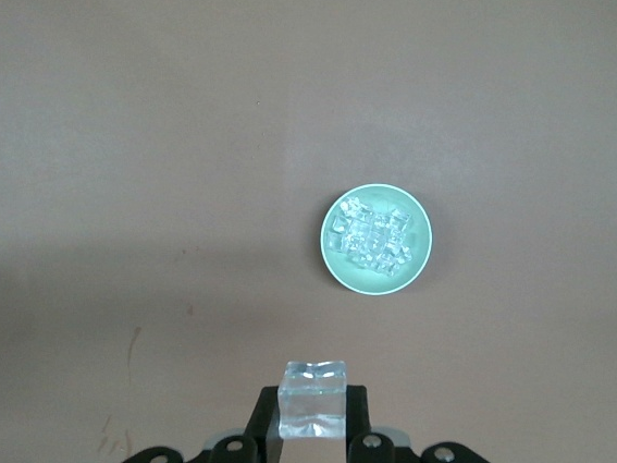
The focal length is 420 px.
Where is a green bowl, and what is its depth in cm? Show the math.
Location: (385, 198)
Opposite edges: (320, 239), (431, 239)
Apparent size = 431 - 320 = 111 px
Actual size ≈ 13.7 cm
Distance = focal length · actual size / apparent size = 420 · 13.7 / 111 = 51.8 cm
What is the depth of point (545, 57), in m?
0.54
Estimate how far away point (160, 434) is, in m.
0.59
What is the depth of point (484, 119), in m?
0.55
